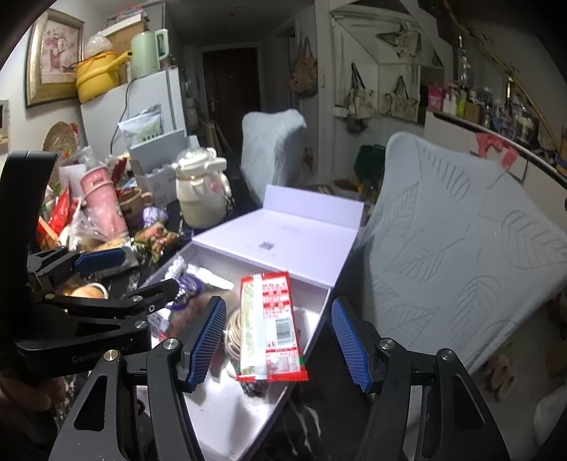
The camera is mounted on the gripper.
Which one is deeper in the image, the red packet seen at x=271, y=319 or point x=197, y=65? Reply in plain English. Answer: That's point x=197, y=65.
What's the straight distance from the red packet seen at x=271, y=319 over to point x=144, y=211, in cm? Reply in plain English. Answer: Somewhere around 43.4cm.
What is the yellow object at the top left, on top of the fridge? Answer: A yellow pot
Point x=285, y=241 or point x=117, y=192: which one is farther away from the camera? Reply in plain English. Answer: Point x=117, y=192 is further.
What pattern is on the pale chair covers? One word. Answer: Leaves
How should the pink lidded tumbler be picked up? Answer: Grip it around its sides and keep it upright so that nothing spills.
